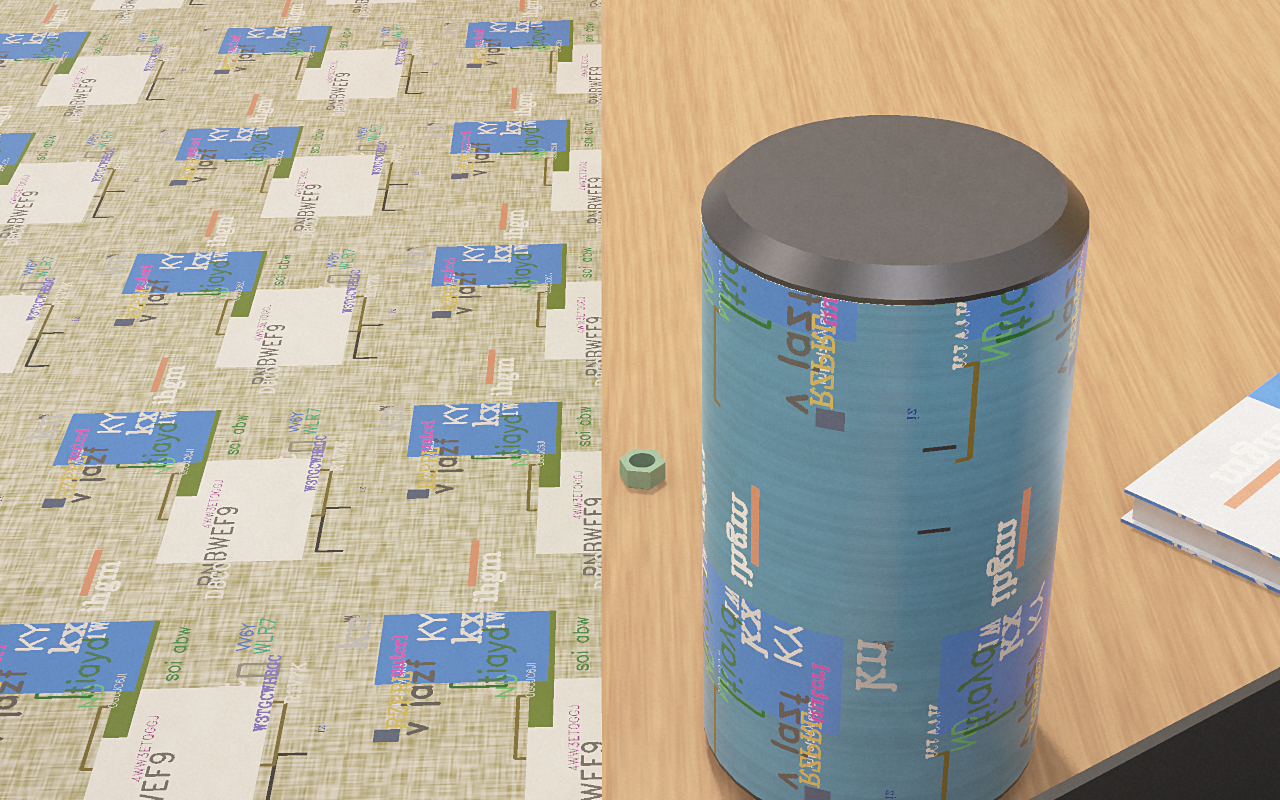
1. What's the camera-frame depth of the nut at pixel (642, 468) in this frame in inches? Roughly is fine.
19 inches
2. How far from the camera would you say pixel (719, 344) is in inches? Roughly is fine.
14 inches
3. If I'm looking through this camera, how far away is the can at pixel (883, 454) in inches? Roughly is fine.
14 inches
